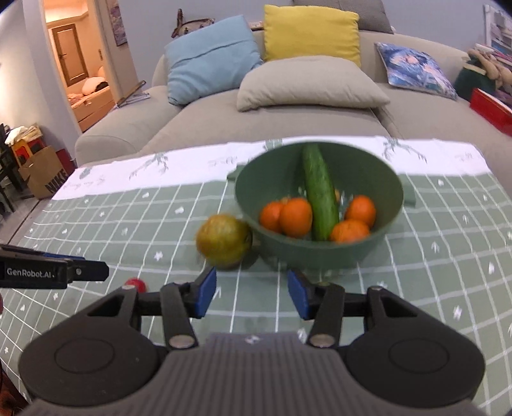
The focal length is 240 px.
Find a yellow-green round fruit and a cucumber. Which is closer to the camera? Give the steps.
Yellow-green round fruit: pixel (224, 241), depth ≈ 25.9 cm
Cucumber: pixel (320, 192), depth ≈ 28.7 cm
Compare the depths: 25.9 < 28.7
Closer to the camera: yellow-green round fruit
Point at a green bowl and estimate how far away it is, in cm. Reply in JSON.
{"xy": [331, 254], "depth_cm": 21.2}
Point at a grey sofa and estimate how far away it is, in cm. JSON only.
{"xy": [288, 115], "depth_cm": 61.9}
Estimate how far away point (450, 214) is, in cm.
28.9
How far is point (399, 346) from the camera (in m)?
0.049
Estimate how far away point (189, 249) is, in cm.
32.7
